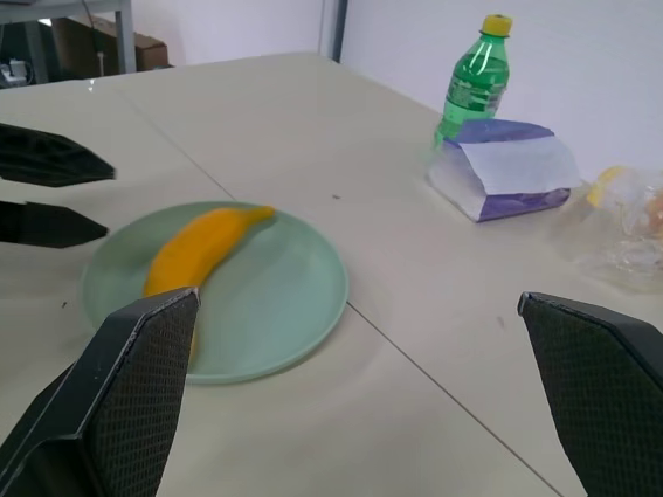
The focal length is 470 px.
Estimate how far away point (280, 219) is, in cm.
42.7
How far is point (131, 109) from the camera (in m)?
0.625
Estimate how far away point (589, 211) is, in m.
0.494
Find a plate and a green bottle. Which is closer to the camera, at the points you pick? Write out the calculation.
Plate: pixel (276, 297), depth ≈ 36.2 cm
Green bottle: pixel (481, 70), depth ≈ 51.8 cm
Depths: 36.2 < 51.8
Closer: plate
